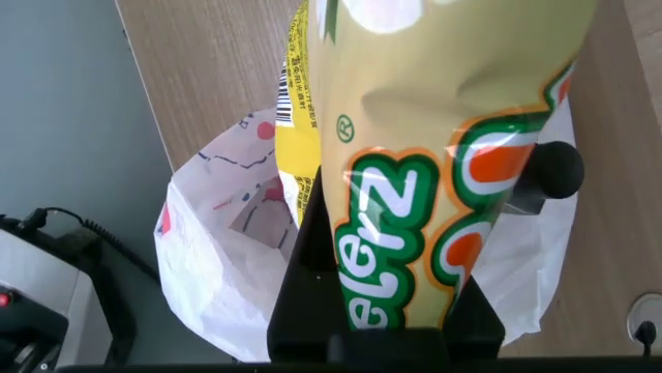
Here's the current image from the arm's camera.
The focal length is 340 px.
Give the depth of pixel 128,112 relative to the camera. 85.8 cm
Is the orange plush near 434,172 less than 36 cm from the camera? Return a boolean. can't see any orange plush
Figure out the depth difference between pixel 573,266 and the closer shopping bag near 218,238 13.8 cm
